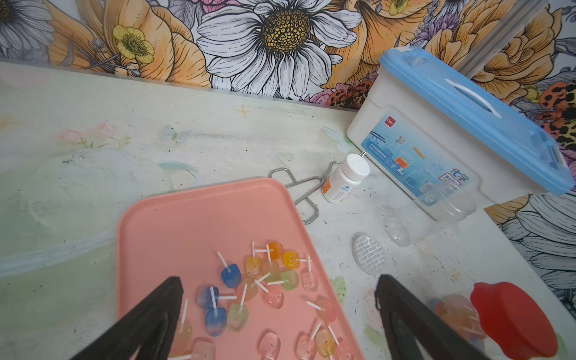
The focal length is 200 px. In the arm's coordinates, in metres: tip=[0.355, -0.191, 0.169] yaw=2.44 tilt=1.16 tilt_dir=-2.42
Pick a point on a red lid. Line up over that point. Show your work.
Red lid: pixel (514, 321)
Where the gripper would land: (233, 320)
Gap right in the picture ≈ 0.281 m
Gap up in the picture ≈ -0.003 m
Picture right, in the arm's axes = (cos(yaw), sin(yaw)) = (cos(2.44), sin(2.44)) = (-0.764, 0.645)
Picture up, in the arm's axes = (-sin(yaw), cos(yaw)) = (-0.645, -0.764)
Move = gap right * picture right + gap up * picture up = 0.281 * (-0.764, 0.645) + (-0.003) * (-0.645, -0.764) = (-0.213, 0.184) m
New position = tip + move = (0.355, -0.191) + (-0.213, 0.184) = (0.142, -0.007) m
Length of the move = sqrt((-0.213)^2 + 0.184^2) = 0.281 m
Already lined up (within 0.02 m)? 0.281 >= 0.02, so no
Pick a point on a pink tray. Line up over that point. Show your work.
Pink tray: pixel (175, 229)
Where the gripper would land: (233, 320)
Gap right in the picture ≈ -0.085 m
Gap up in the picture ≈ 0.088 m
Picture right, in the arm's axes = (cos(yaw), sin(yaw)) = (cos(2.44), sin(2.44)) = (-0.764, 0.645)
Picture up, in the arm's axes = (-sin(yaw), cos(yaw)) = (-0.645, -0.764)
Move = gap right * picture right + gap up * picture up = -0.085 * (-0.764, 0.645) + 0.088 * (-0.645, -0.764) = (0.008, -0.122) m
New position = tip + move = (0.355, -0.191) + (0.008, -0.122) = (0.363, -0.313) m
Length of the move = sqrt(0.008^2 + (-0.122)^2) = 0.122 m
Already lined up (within 0.02 m)? 0.122 >= 0.02, so no
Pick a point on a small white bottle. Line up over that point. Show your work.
Small white bottle: pixel (352, 170)
Where the gripper would land: (233, 320)
Gap right in the picture ≈ 0.146 m
Gap up in the picture ≈ 0.176 m
Picture right, in the arm's axes = (cos(yaw), sin(yaw)) = (cos(2.44), sin(2.44)) = (-0.764, 0.645)
Picture up, in the arm's axes = (-sin(yaw), cos(yaw)) = (-0.645, -0.764)
Move = gap right * picture right + gap up * picture up = 0.146 * (-0.764, 0.645) + 0.176 * (-0.645, -0.764) = (-0.225, -0.040) m
New position = tip + move = (0.355, -0.191) + (-0.225, -0.040) = (0.130, -0.231) m
Length of the move = sqrt((-0.225)^2 + (-0.040)^2) = 0.229 m
Already lined up (within 0.02 m)? 0.229 >= 0.02, so no
